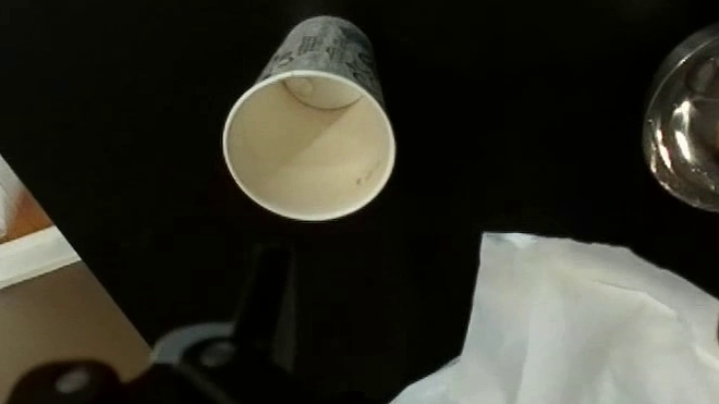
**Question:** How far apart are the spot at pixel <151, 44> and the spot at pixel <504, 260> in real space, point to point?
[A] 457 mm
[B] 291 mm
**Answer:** [B]

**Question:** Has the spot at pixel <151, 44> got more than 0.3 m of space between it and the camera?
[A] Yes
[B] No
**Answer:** [A]

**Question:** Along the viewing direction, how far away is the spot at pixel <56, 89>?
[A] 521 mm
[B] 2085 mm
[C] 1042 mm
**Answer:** [A]

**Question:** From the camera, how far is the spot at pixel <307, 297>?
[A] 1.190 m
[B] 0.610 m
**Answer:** [B]

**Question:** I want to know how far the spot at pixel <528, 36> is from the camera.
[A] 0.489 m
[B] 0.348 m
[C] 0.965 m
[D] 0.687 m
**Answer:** [A]

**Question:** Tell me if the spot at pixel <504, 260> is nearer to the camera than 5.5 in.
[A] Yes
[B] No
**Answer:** [B]

